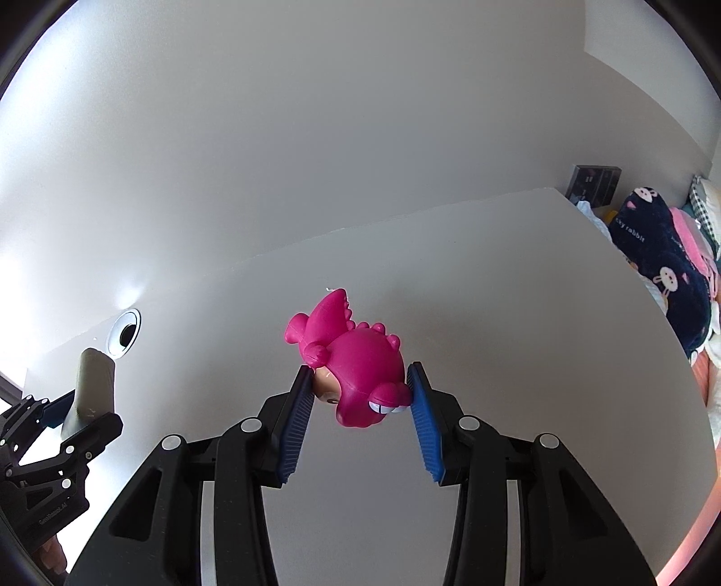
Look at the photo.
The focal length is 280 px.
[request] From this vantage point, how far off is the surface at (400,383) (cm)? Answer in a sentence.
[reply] It's 10.1 cm away.
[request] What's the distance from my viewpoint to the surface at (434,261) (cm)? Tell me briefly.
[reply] Close to 23.6 cm.
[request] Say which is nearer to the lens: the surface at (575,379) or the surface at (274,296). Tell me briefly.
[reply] The surface at (575,379), it seems.
